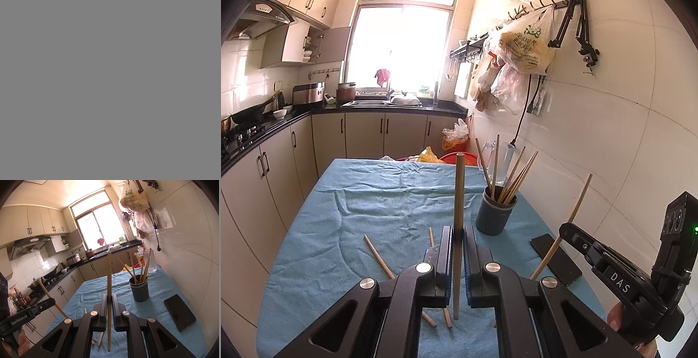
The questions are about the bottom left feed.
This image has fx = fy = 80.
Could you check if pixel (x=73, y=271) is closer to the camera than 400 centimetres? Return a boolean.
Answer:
true
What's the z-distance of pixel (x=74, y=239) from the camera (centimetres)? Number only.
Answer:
210.2
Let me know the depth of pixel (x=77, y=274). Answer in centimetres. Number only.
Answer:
172.1
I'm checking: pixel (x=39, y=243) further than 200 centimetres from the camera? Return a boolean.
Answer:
false
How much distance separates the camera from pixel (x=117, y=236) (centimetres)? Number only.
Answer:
197.6
